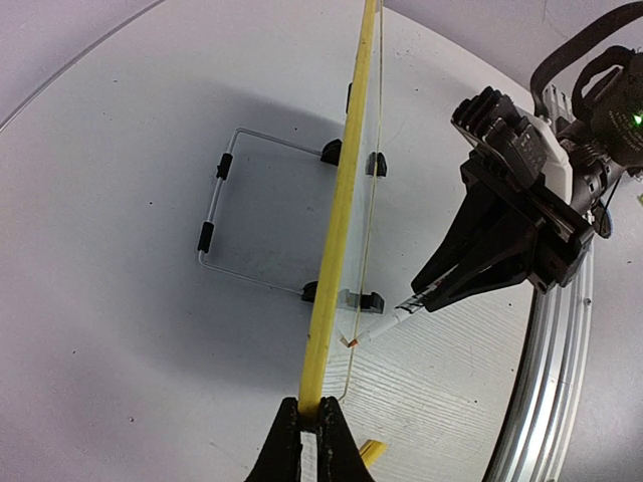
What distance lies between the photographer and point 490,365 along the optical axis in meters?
0.312

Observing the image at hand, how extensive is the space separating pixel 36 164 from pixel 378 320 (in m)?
0.417

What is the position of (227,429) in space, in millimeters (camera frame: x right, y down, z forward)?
(-71, 161, 246)

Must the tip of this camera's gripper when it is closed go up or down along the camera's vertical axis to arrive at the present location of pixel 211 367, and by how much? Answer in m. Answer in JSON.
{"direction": "down", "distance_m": 0.060}

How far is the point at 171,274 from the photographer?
0.953ft

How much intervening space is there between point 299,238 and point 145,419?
0.721 ft

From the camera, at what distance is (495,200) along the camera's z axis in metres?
0.192

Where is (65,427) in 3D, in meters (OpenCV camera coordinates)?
(-0.217, 0.169, 0.212)

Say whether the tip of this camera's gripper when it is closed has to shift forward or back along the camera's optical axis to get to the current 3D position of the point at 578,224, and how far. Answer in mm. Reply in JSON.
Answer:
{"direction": "forward", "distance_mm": 61}

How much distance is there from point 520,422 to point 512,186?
27.4cm

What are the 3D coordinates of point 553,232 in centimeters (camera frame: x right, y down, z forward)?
(14.4, -0.1, 17.1)

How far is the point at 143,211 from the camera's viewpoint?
1.014 feet

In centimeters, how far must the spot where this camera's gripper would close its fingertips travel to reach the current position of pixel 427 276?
13.5

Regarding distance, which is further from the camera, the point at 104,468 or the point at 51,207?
the point at 51,207

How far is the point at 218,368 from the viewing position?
26.7 cm

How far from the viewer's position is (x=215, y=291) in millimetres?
293

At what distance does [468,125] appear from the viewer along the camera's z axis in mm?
132

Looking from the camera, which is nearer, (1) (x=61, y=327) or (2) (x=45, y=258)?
(1) (x=61, y=327)

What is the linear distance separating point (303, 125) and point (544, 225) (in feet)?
0.955

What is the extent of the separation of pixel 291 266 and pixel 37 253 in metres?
0.263

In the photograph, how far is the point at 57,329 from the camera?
245mm

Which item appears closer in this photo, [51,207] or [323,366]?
[323,366]

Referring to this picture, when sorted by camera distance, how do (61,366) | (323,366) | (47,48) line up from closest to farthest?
(323,366) → (61,366) → (47,48)

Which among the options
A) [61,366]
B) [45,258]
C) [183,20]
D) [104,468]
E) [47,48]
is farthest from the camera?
[183,20]

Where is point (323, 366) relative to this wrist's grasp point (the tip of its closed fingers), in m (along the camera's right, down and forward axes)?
(0.002, -0.018, -0.011)

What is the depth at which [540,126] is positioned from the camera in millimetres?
124

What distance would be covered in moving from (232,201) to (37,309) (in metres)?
0.227
